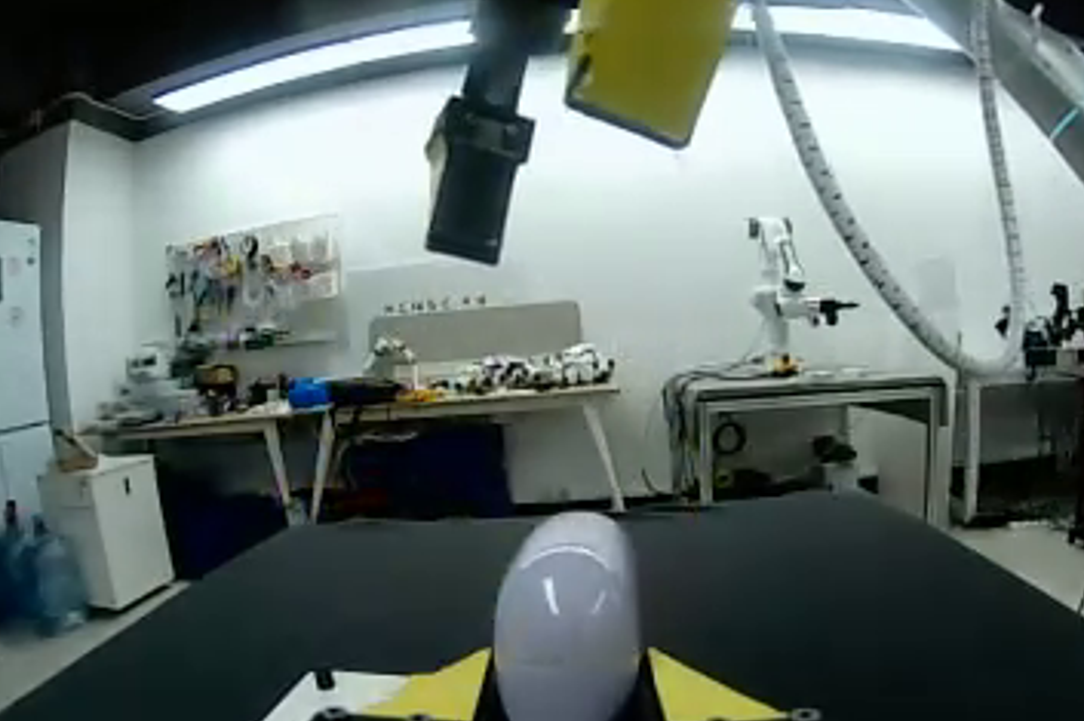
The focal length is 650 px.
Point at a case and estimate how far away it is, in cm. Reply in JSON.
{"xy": [566, 636], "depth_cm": 9.2}
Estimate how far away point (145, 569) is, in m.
2.312
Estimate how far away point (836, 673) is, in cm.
32.6
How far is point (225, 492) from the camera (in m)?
3.061
